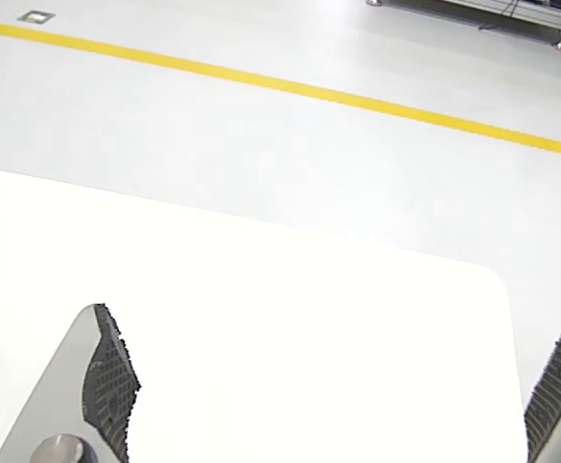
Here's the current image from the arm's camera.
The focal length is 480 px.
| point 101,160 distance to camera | 1.61 m |
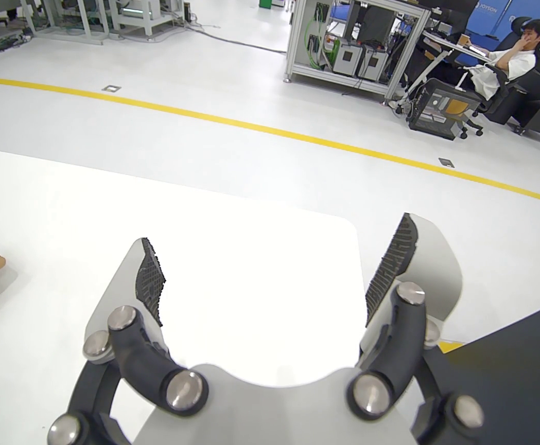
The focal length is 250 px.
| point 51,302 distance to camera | 0.30 m |
